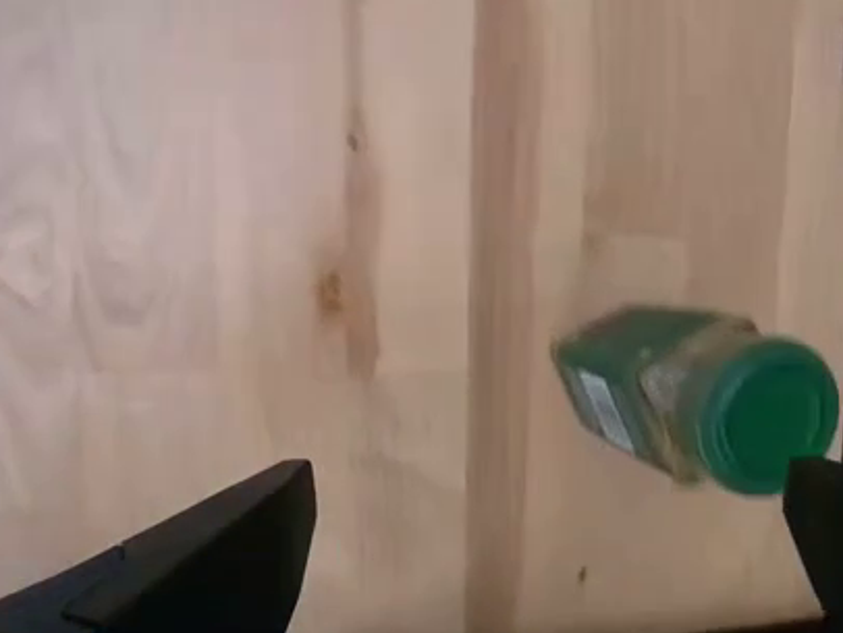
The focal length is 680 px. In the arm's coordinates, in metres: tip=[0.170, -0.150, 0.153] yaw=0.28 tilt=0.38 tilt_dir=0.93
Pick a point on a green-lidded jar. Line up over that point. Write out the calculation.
Green-lidded jar: at (702, 393)
Spot straight below the gripper: (383, 379)
Offset right in the picture ≈ 0.070 m
Offset up in the picture ≈ 0.006 m (as if seen from straight overhead; perspective puts the point's pixel below the landing spot)
Picture right, in the arm's axes = (cos(yaw), sin(yaw)) = (cos(0.28), sin(0.28)) = (0.961, 0.276)
Picture up, in the arm's axes = (-sin(yaw), cos(yaw)) = (-0.276, 0.961)
Move = offset right × picture right + offset up × picture up = 0.070 × (0.961, 0.276) + 0.006 × (-0.276, 0.961) = (0.066, 0.025) m
Target = tip + move = (0.170, -0.150) + (0.066, 0.025) = (0.236, -0.125) m
Length of the move = √(0.066² + 0.025²) = 0.071 m
Lined up already (within 0.02 m)? 0.071 ≥ 0.02, so no
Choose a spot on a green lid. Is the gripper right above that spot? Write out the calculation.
Green lid: at (756, 411)
Spot straight below the gripper: (383, 379)
Offset right in the picture ≈ 0.082 m
Offset up in the picture ≈ 0.002 m
Picture right, in the arm's axes = (cos(yaw), sin(yaw)) = (cos(0.28), sin(0.28)) = (0.961, 0.276)
Picture up, in the arm's axes = (-sin(yaw), cos(yaw)) = (-0.276, 0.961)
Move = offset right × picture right + offset up × picture up = 0.082 × (0.961, 0.276) + 0.002 × (-0.276, 0.961) = (0.078, 0.025) m
Target = tip + move = (0.170, -0.150) + (0.078, 0.025) = (0.248, -0.125) m
Length of the move = √(0.078² + 0.025²) = 0.082 m
Lined up (within 0.02 m)? 0.082 ≥ 0.02, so no
